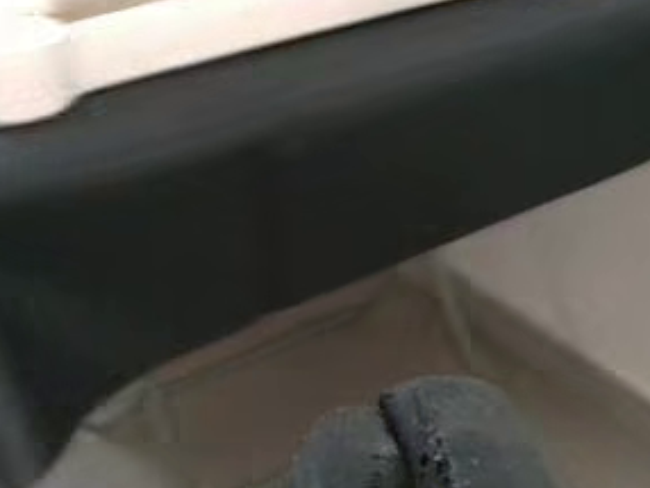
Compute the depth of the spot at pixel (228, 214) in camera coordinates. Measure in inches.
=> 17.8 in or so.
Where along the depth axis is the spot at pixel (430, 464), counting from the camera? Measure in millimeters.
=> The camera is 75 mm from the spot at pixel (430, 464).
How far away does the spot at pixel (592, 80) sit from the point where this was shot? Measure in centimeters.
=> Roughly 54.7 cm.
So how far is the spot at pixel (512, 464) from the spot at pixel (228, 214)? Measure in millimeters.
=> approx 382 mm
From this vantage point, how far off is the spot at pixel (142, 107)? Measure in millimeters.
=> 471 mm, roughly.
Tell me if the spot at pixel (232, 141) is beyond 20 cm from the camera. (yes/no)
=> Yes
